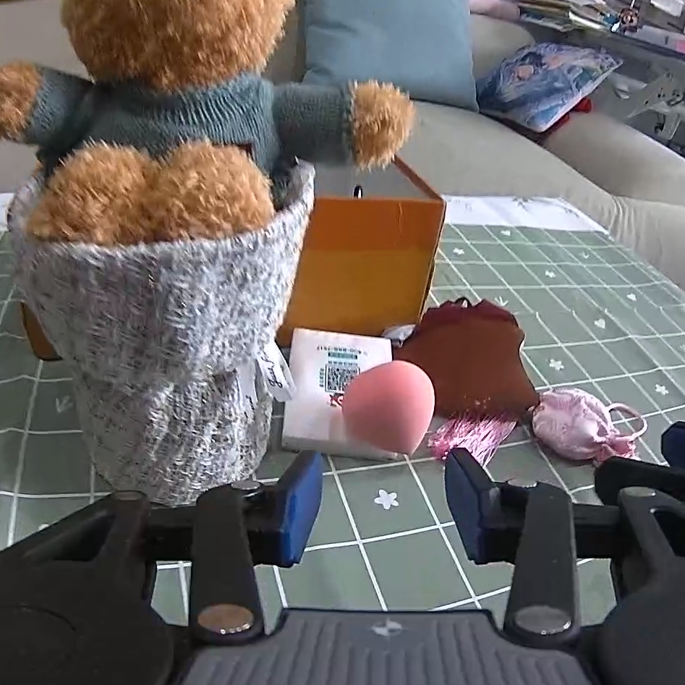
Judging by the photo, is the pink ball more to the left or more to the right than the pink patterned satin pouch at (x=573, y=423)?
Left
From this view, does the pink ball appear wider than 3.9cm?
Yes
